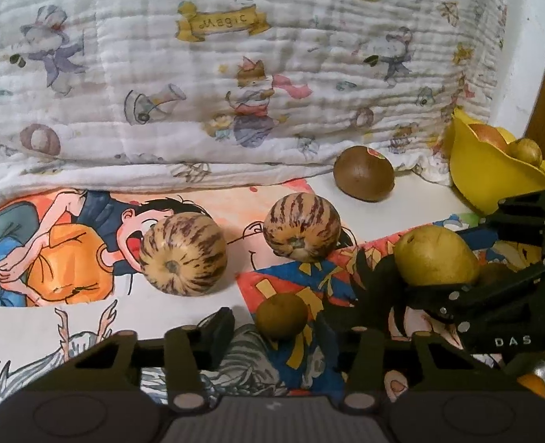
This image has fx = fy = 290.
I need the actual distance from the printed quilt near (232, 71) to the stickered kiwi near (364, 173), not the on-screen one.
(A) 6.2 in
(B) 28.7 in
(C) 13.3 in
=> (A)
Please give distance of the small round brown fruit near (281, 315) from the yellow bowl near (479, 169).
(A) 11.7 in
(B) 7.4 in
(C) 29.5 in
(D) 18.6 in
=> (A)
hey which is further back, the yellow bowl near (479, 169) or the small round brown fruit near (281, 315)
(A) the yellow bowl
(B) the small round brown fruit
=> (A)
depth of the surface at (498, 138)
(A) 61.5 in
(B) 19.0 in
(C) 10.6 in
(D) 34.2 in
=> (C)
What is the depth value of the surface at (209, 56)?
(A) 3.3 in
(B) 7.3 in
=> (B)
